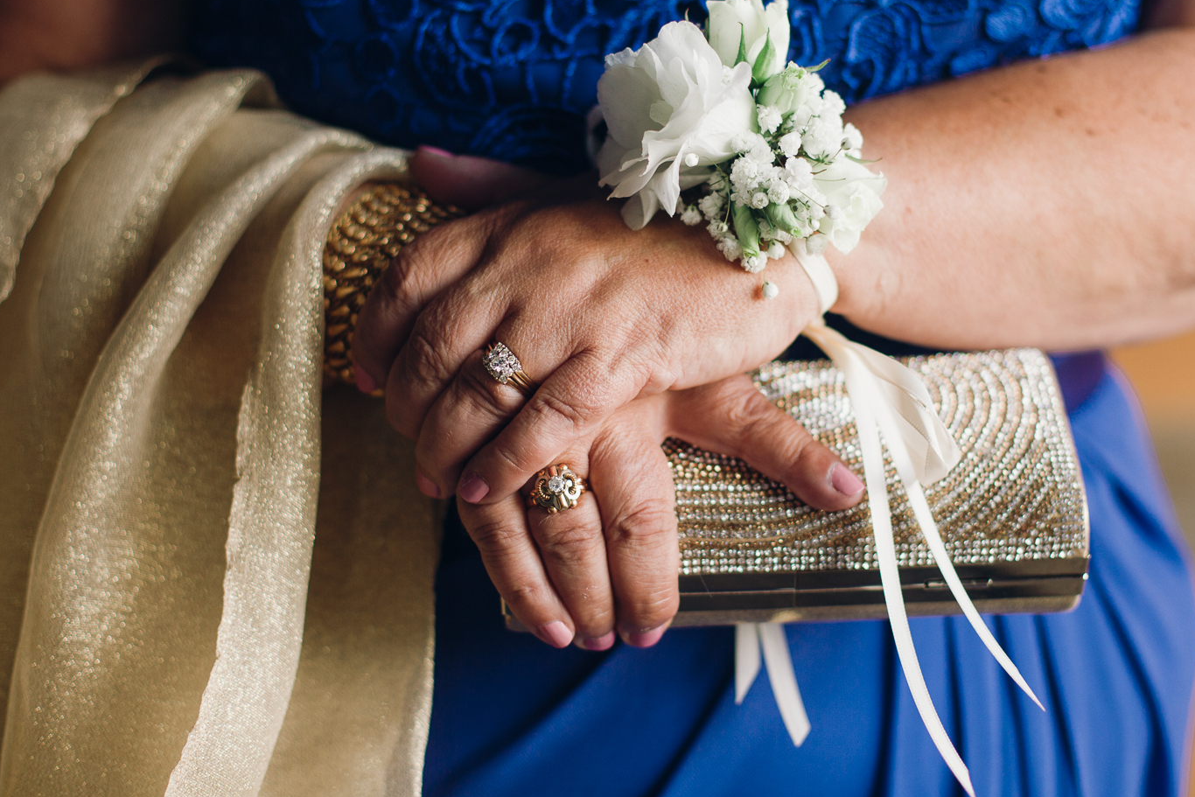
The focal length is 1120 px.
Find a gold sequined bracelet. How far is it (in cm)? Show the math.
Position in the image: (367, 258)
Endpoints: (323, 374), (405, 185)
Span in the image = √((405 − 323)² + (374 − 185)²) = 206 px
Actual span ≈ 6.0 cm
Distance = focal length × actual span ÷ span in the image = 1120 × 6.0 ÷ 206 = 32.6 cm
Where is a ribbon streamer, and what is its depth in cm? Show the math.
Position in the image: (915, 467)
Endpoints: (802, 241), (967, 793)
Span in the image = √((967 − 802)² + (793 − 241)²) = 576 px
Actual span ≈ 16.0 cm
Distance = focal length × actual span ÷ span in the image = 1120 × 16.0 ÷ 576 = 31.1 cm
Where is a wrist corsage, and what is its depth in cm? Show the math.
Position in the image: (736, 136)
Endpoints: (610, 55), (865, 225)
Span in the image = √((865 − 610)² + (225 − 55)²) = 306 px
Actual span ≈ 7.8 cm
Distance = focal length × actual span ÷ span in the image = 1120 × 7.8 ÷ 306 = 28.5 cm
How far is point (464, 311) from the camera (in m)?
0.286
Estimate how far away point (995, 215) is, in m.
0.335
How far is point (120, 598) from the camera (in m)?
0.323
